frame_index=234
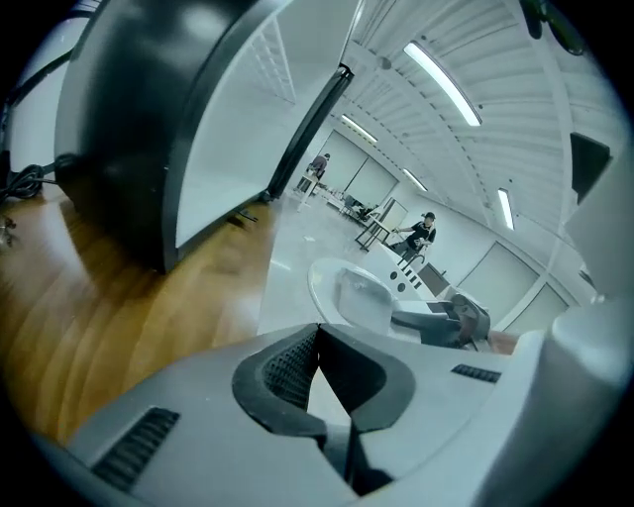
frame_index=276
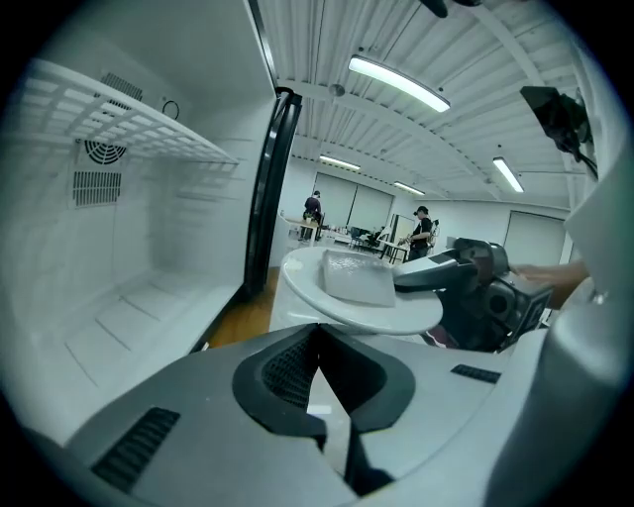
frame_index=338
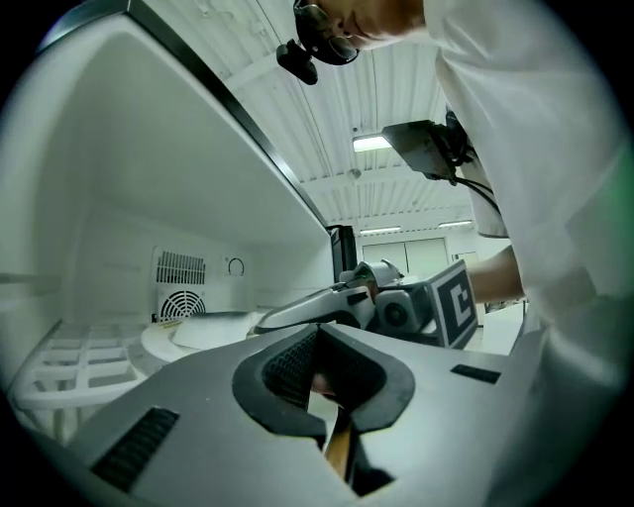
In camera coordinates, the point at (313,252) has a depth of 15 inches.
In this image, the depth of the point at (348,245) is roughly 15 inches.
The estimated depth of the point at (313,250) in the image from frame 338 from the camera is 15 inches.
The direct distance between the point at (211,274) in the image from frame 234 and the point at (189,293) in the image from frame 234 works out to 2 inches.
